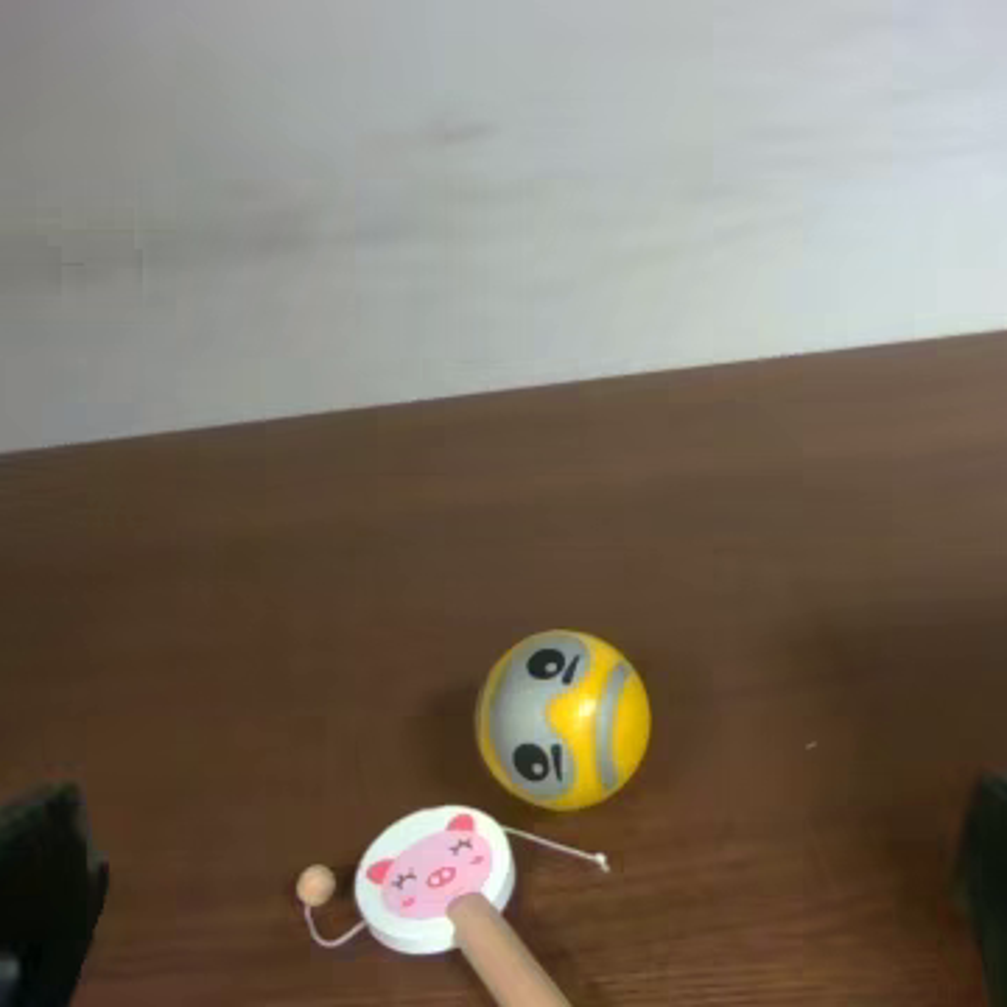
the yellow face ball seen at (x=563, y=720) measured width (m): 0.056
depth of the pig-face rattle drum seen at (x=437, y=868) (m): 0.284
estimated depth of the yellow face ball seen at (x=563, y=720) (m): 0.279
